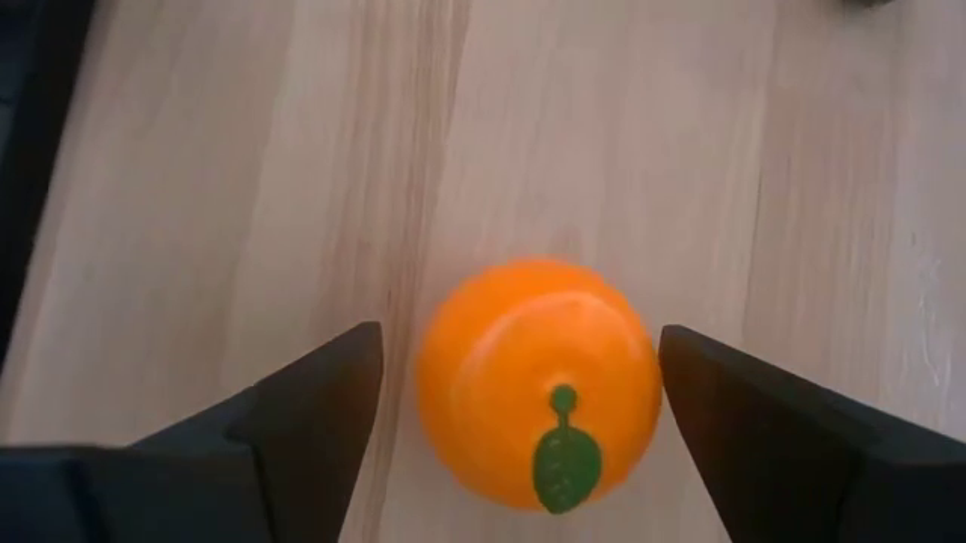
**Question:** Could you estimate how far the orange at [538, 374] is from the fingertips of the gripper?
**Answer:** Distance is 0.9 in.

